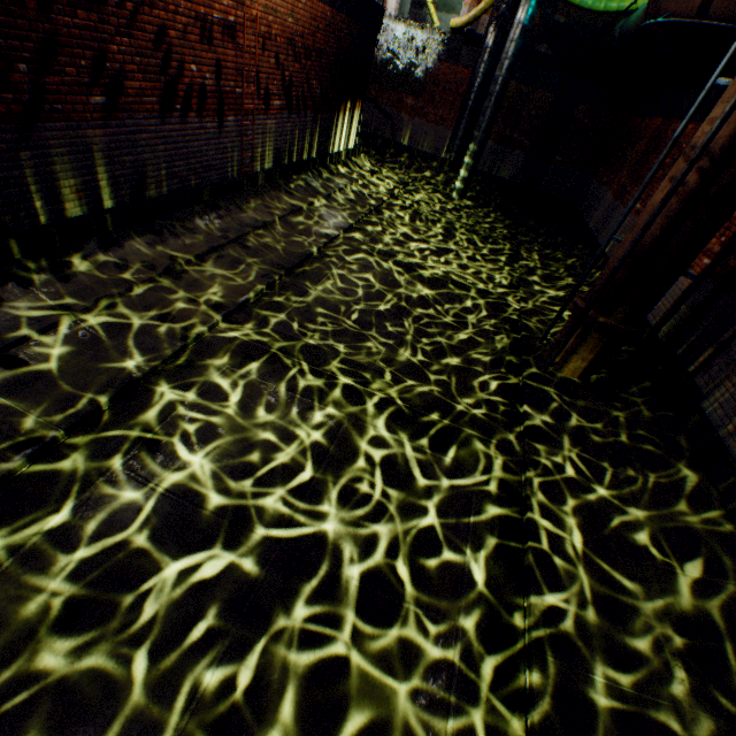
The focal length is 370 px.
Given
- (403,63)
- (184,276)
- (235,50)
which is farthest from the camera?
(403,63)

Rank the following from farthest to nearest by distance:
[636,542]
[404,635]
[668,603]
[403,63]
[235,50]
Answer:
[403,63], [235,50], [636,542], [668,603], [404,635]

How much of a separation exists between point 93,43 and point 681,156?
802cm

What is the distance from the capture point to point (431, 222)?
13.0 meters

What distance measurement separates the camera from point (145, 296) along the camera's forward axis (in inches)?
219

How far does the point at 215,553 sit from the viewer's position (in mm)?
3533

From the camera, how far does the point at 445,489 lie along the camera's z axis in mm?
4680

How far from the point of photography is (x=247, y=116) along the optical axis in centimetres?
824

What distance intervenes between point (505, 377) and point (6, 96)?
780 centimetres

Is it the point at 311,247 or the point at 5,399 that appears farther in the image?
the point at 311,247

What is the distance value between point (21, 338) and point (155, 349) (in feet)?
4.42

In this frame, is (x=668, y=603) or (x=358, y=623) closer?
(x=358, y=623)

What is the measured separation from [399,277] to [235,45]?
557cm

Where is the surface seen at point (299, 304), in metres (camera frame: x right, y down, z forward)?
(-1.31, -1.22, 7.03)

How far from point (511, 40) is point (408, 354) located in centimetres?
1419

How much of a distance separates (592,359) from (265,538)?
603 centimetres

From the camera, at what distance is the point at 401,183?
625 inches

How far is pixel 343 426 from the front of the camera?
5.02 meters

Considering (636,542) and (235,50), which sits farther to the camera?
(235,50)

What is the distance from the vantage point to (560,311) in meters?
7.17

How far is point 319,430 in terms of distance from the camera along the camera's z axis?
4914 millimetres

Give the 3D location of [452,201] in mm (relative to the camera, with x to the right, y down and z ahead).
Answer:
(3811, -7493, 16594)

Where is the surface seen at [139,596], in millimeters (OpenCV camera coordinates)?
(-1952, 1952, 3146)
